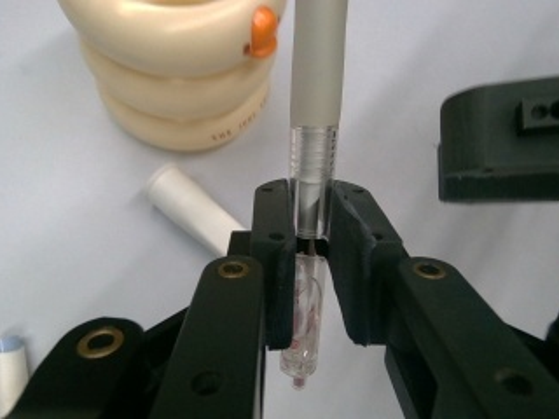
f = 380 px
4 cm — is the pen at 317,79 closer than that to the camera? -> no
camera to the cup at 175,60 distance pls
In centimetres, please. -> roughly 15.1 cm
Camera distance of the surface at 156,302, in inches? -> roughly 7.8 in
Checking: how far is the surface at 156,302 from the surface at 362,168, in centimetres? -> roughly 15.0 cm
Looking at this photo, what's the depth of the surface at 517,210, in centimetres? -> roughly 25.5 cm
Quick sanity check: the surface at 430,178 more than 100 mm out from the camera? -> yes
